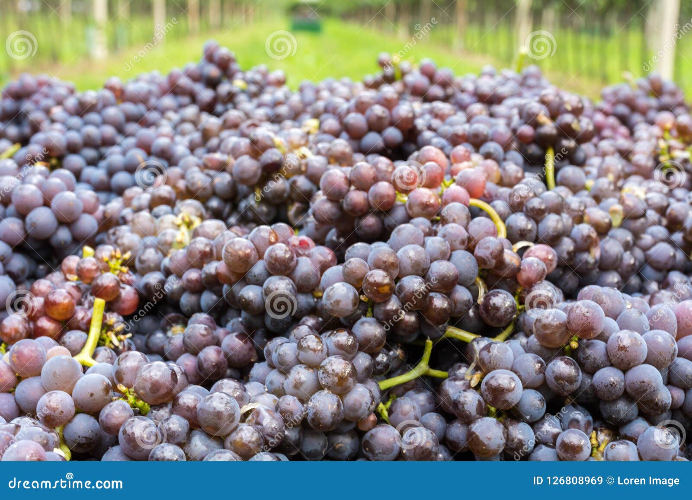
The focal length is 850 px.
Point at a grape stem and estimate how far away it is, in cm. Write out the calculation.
Position in the image: (472, 336)
Edge pixels: (443, 335), (514, 330)
Span in pixels = √((514 − 443)² + (335 − 330)²) = 71 px
Real span ≈ 2.5 cm
Distance = focal length × real span ÷ span in pixels = 850 × 2.5 ÷ 71 = 29.9 cm
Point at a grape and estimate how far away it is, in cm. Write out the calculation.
Position in the image: (155, 382)
Edge pixels: (132, 386), (177, 379)
Span in pixels = √((177 − 132)² + (386 − 379)²) = 46 px
Real span ≈ 1.5 cm
Distance = focal length × real span ÷ span in pixels = 850 × 1.5 ÷ 46 = 27.7 cm
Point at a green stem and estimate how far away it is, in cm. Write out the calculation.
Position in the image: (93, 334)
Edge pixels: (84, 365), (102, 299)
Span in pixels = √((102 − 84)² + (365 − 299)²) = 68 px
Real span ≈ 2.5 cm
Distance = focal length × real span ÷ span in pixels = 850 × 2.5 ÷ 68 = 31.2 cm
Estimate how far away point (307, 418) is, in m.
0.27
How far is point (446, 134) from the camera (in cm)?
39.7
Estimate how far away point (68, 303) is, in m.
0.32
